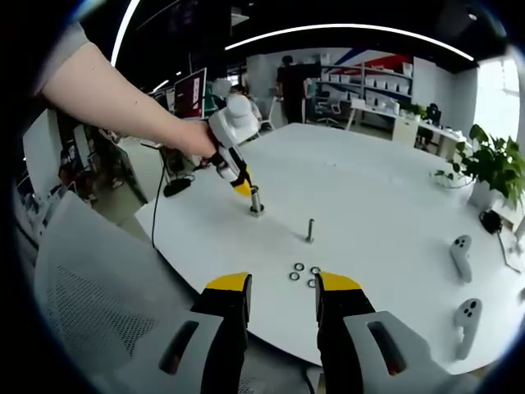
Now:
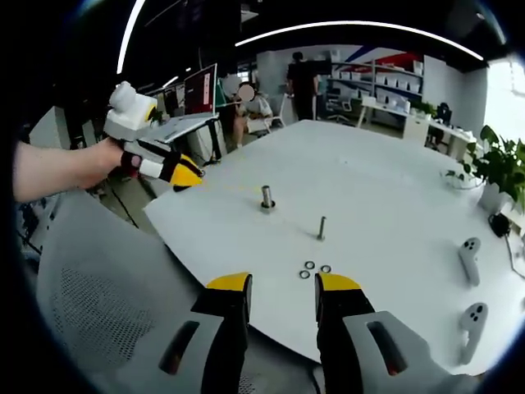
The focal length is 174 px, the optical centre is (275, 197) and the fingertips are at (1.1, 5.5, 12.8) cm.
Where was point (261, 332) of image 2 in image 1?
[255, 335]
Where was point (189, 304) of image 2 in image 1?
[182, 309]
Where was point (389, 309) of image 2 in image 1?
[388, 308]
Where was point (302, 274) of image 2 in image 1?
[292, 276]
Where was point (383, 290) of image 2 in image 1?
[377, 287]
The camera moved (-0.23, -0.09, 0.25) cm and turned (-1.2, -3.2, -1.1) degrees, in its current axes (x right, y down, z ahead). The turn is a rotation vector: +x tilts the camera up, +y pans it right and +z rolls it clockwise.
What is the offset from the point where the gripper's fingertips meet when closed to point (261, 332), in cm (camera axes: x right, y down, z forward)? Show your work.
Match in image 1: (255, 335)
Lens distortion: too large to triangulate
Estimated depth ≈ 19.7 cm
Right of the camera ≈ -2.1 cm
Down from the camera ≈ 19.6 cm
Offset = (right, down, depth) - fingertips = (-2.1, 19.6, 19.7) - (1.1, 5.5, 12.8) = (-3.2, 14.1, 6.9) cm
Between the fingers? no
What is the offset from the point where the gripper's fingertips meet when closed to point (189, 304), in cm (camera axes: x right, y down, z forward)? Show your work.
Match in image 1: (182, 309)
Lens distortion: too large to triangulate
Estimated depth ≈ 23.5 cm
Right of the camera ≈ -15.2 cm
Down from the camera ≈ 18.7 cm
Offset = (right, down, depth) - fingertips = (-15.2, 18.7, 23.5) - (1.1, 5.5, 12.8) = (-16.3, 13.2, 10.7) cm
Between the fingers? no
